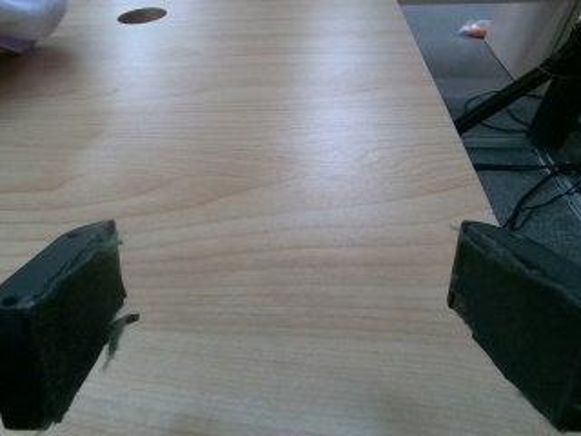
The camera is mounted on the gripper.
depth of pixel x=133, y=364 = 127 mm
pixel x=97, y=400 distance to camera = 118 mm
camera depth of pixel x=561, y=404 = 72 mm
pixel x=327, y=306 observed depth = 146 mm
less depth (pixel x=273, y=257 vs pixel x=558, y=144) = pixel x=273, y=257
